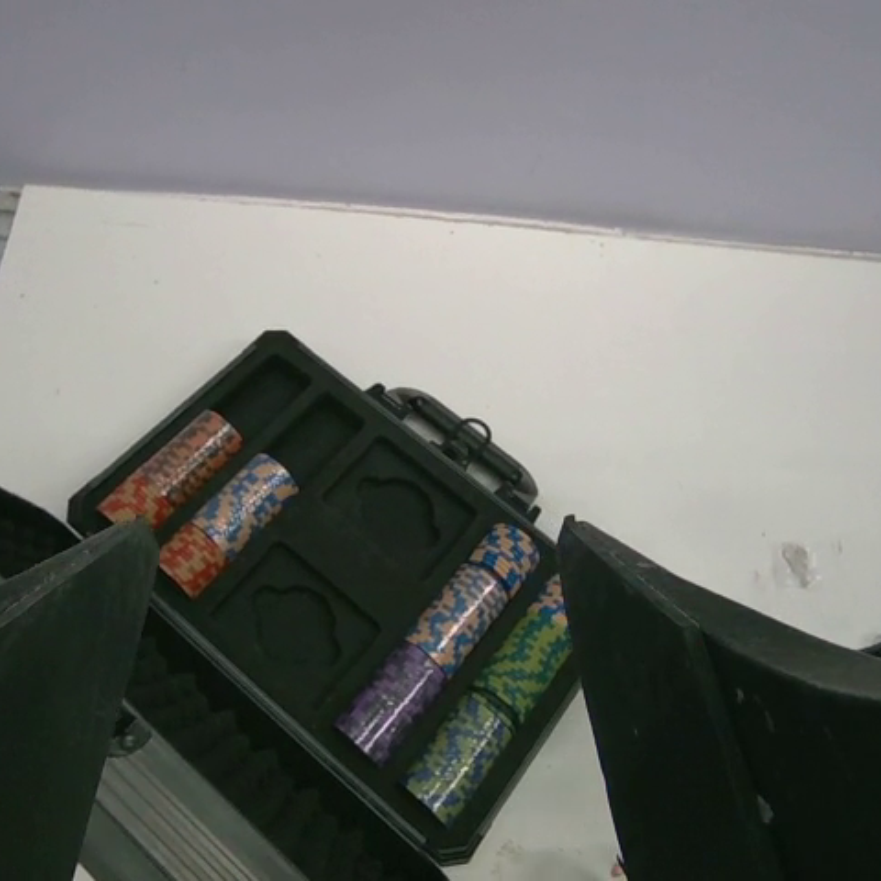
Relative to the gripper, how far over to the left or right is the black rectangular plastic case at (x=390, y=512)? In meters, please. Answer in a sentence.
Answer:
I need to move sideways to line up with the black rectangular plastic case at (x=390, y=512), and the move is 0.010m right.
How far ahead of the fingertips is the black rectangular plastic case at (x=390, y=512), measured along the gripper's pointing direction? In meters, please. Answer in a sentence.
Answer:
Projected onto the approach axis, the distance from the fingertips to the black rectangular plastic case at (x=390, y=512) comes to 0.215m.
